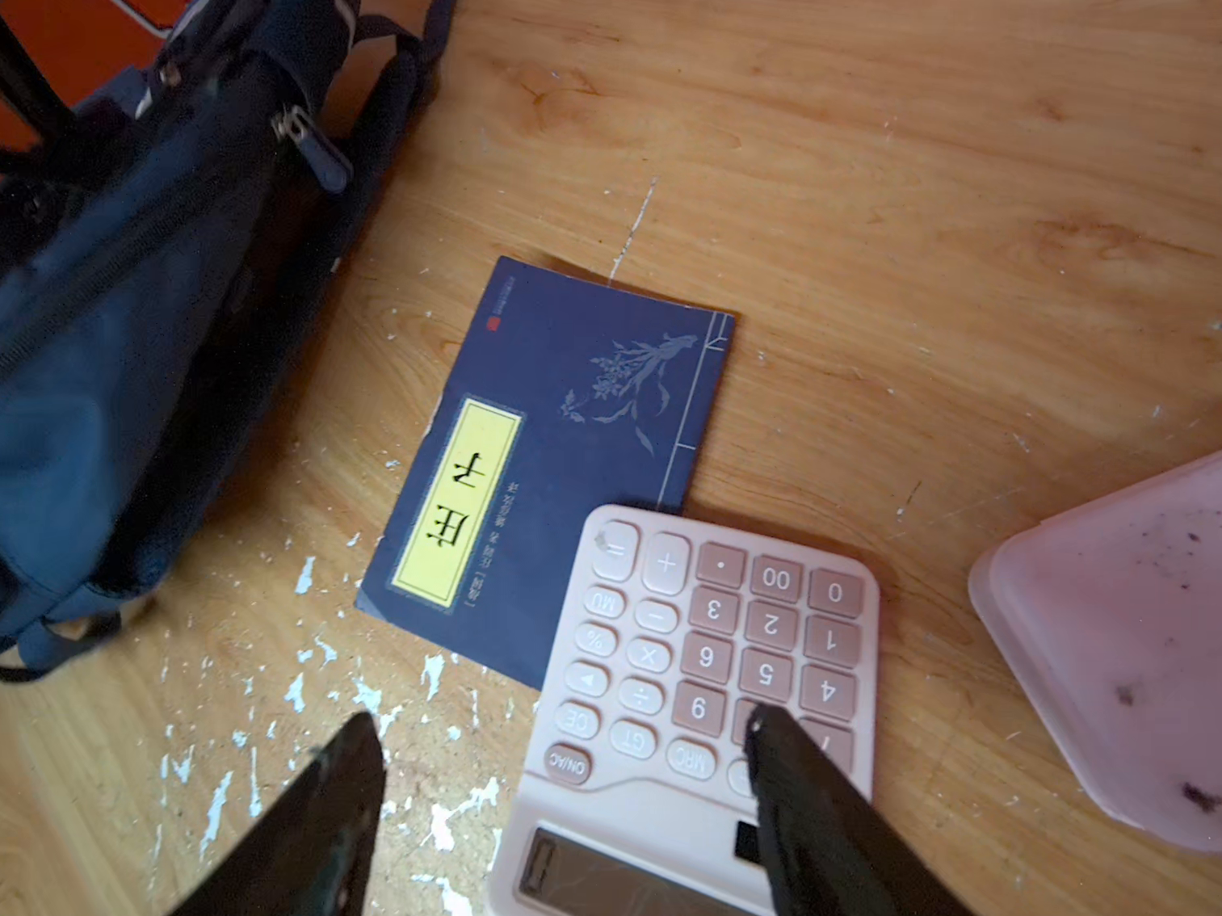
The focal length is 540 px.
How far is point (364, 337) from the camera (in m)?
0.354
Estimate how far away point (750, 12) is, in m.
0.348
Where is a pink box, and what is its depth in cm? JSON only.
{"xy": [1194, 629], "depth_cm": 16.6}
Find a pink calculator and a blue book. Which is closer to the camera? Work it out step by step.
Pink calculator: pixel (718, 629), depth ≈ 21.5 cm
Blue book: pixel (567, 461), depth ≈ 26.7 cm
Depths: 21.5 < 26.7
Answer: pink calculator
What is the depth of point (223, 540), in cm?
33.2
